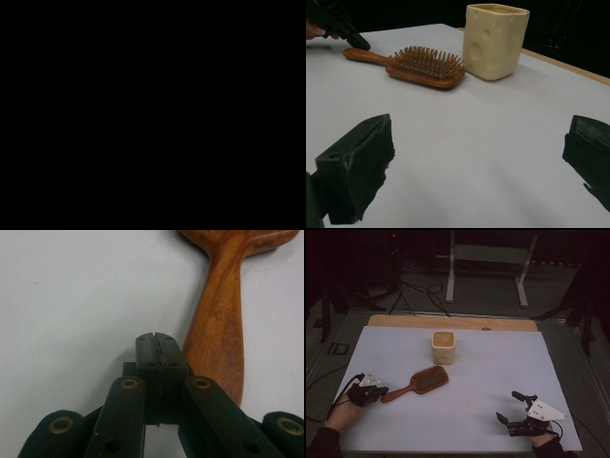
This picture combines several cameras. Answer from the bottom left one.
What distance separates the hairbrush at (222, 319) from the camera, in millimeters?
Approximately 106 millimeters.

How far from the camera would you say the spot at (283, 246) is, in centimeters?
Approximately 14.9 centimeters.

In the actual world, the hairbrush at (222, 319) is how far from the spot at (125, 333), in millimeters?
Approximately 54 millimeters.

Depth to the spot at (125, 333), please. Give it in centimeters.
Approximately 12.2 centimeters.

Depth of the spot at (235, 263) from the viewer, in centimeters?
Approximately 12.2 centimeters.

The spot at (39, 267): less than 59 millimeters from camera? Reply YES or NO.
NO.

